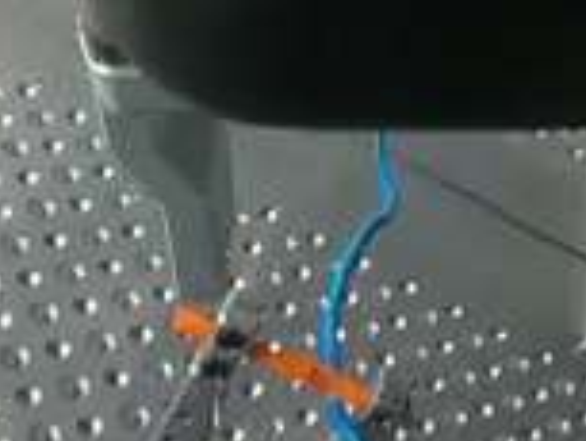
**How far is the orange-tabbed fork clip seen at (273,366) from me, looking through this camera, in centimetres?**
17.4

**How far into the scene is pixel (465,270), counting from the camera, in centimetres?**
45.9

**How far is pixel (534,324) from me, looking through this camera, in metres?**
0.453

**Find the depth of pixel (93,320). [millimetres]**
373

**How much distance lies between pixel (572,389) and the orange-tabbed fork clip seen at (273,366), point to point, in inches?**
11.4

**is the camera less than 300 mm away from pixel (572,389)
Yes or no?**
no

